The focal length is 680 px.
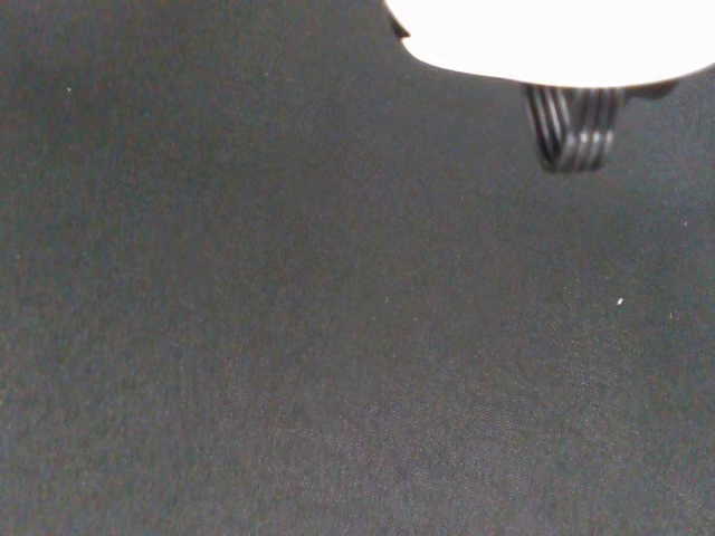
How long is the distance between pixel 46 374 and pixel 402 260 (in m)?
0.112

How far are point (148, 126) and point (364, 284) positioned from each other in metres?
0.081

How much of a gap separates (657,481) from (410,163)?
0.119m

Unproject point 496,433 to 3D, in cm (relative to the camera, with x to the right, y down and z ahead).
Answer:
(4.0, 4.9, 20.4)

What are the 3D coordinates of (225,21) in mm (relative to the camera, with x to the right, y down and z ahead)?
(-41, -75, 207)

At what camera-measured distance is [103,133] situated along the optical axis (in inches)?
8.14

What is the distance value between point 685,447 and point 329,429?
105 mm

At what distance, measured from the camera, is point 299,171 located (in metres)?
0.206

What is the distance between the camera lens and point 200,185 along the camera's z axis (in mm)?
206

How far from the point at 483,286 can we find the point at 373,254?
0.034 metres

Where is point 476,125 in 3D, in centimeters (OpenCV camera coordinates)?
(3.5, -4.3, 20.5)

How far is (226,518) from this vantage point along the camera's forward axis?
205 millimetres

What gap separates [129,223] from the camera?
20.6 centimetres

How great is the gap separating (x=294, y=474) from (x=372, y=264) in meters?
0.067

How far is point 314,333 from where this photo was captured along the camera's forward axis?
20.5 centimetres

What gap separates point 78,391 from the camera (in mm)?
206

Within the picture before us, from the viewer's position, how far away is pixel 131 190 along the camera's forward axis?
0.206m

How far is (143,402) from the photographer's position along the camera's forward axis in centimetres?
20.6
